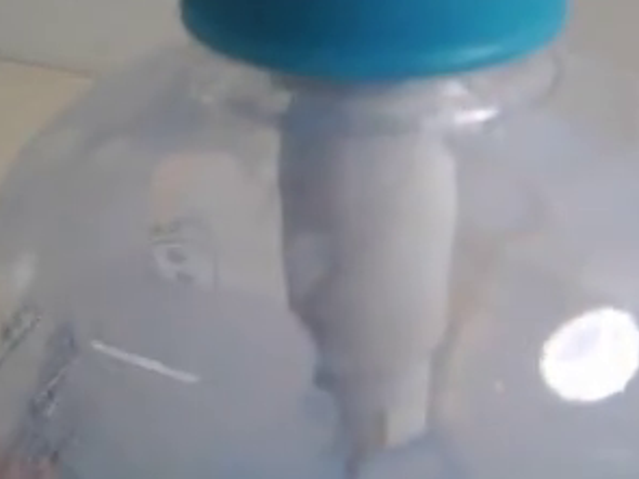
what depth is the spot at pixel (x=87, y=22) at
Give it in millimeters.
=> 560 millimeters
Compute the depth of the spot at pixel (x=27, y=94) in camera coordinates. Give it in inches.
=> 22.4 inches
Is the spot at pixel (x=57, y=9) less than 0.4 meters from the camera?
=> No
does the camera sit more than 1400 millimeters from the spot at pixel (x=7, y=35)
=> No
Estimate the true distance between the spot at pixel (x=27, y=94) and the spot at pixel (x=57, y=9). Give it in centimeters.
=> 4.7 centimeters
